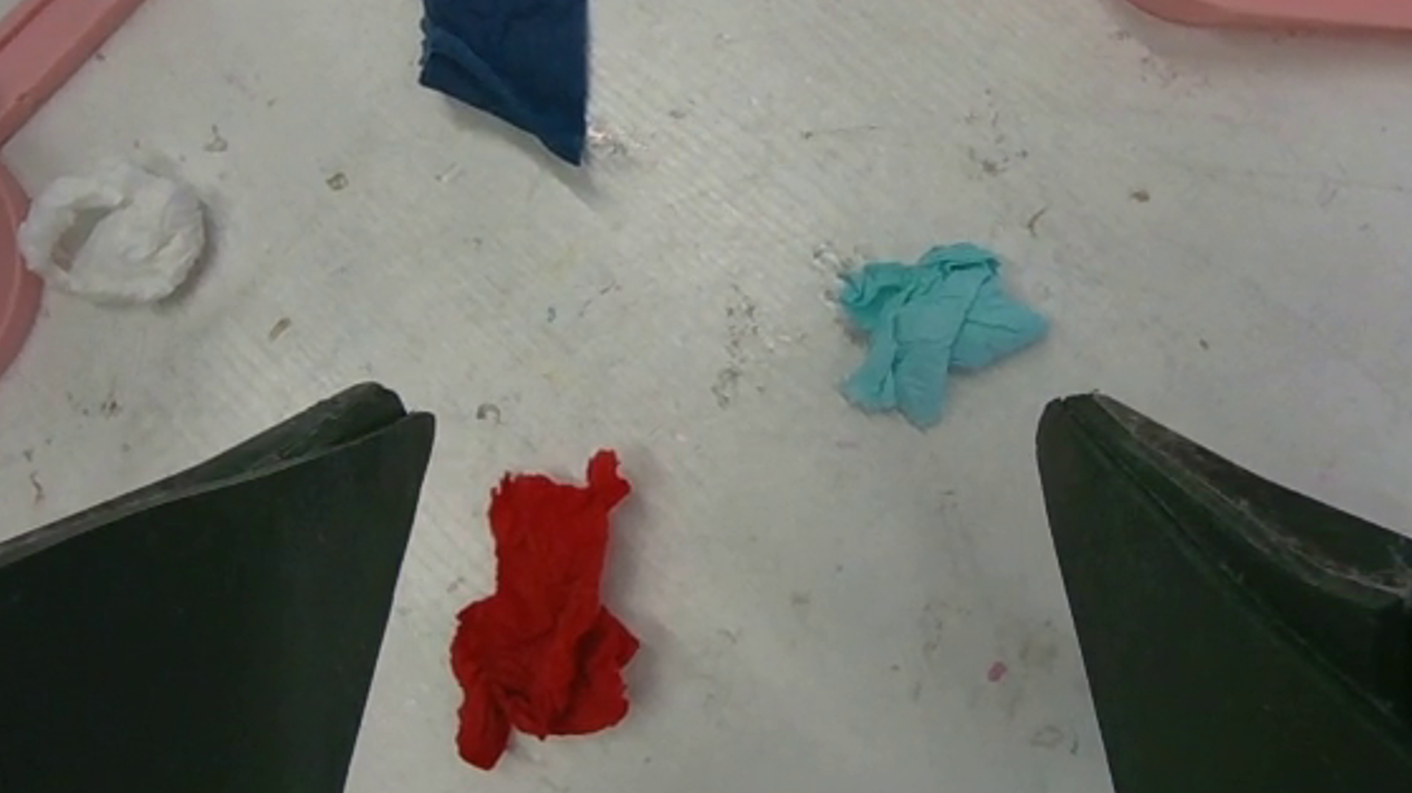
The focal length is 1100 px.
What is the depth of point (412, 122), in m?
0.306
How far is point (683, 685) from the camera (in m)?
0.283
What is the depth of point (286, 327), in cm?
29.9
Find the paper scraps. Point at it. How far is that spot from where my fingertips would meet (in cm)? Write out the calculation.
Where the fingertips would meet: at (724, 418), depth ~ 14.9 cm
Paper scraps: at (546, 622), depth ~ 27.7 cm
Ahead = object depth - fingertip depth = 27.7 - 14.9 = 12.8 cm
Right of the fingertips ~ -4.8 cm
Down from the fingertips ~ 6.8 cm
Distance = sqrt(ahead**2 + right**2 + down**2) = sqrt(12.8**2 + (-4.8)**2 + 6.8**2) = 15.3 cm
